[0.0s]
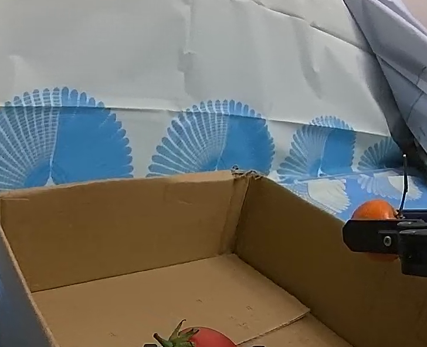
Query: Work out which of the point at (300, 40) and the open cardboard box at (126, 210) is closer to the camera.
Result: The open cardboard box at (126, 210)
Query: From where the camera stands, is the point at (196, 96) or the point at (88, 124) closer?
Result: The point at (88, 124)
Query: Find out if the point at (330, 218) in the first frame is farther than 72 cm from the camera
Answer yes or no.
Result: No
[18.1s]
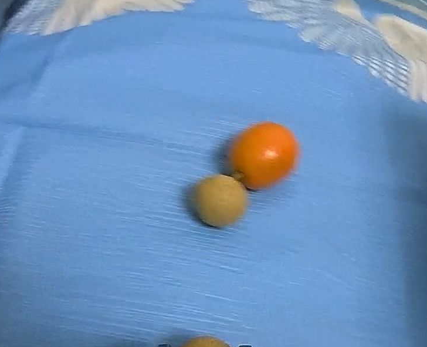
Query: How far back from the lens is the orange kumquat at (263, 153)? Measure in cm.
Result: 23.6 cm
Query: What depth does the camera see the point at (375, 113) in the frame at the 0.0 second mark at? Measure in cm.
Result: 106.4 cm
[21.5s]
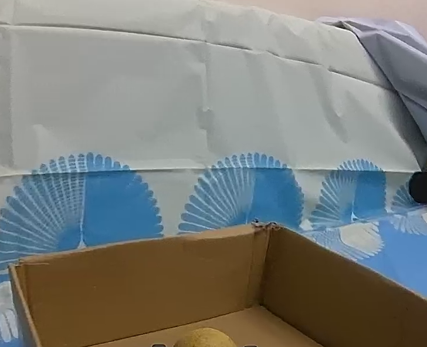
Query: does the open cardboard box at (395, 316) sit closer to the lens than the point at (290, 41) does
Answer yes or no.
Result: Yes
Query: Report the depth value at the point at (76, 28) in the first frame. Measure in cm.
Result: 58.8 cm
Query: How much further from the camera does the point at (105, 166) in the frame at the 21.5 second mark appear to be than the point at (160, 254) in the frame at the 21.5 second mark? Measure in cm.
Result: 22.2 cm
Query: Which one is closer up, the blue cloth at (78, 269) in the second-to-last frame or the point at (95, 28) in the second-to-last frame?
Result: The blue cloth at (78, 269) in the second-to-last frame
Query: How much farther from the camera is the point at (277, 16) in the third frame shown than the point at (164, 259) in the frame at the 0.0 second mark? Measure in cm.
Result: 38.8 cm
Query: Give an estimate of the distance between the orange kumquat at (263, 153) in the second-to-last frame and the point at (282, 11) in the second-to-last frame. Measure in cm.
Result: 21.0 cm
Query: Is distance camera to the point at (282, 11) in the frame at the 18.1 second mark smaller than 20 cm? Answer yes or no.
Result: No
